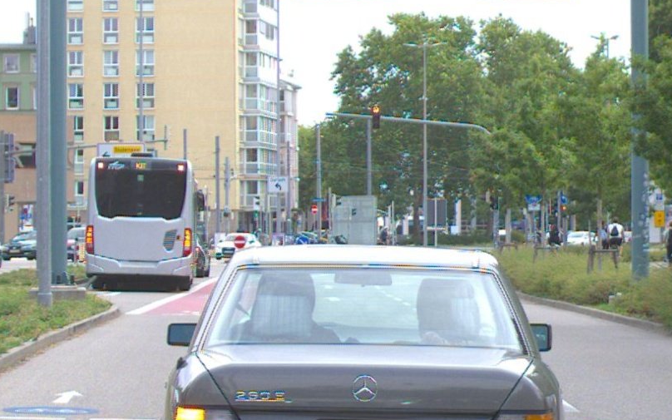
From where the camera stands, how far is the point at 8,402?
22006mm

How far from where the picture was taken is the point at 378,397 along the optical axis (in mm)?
10517

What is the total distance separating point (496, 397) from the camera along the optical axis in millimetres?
10572

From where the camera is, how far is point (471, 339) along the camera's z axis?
11.4m

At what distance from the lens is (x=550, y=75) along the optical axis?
73.4 metres

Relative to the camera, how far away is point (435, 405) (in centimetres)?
1057

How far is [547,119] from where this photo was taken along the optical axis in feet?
240

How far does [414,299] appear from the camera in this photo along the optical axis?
425 inches
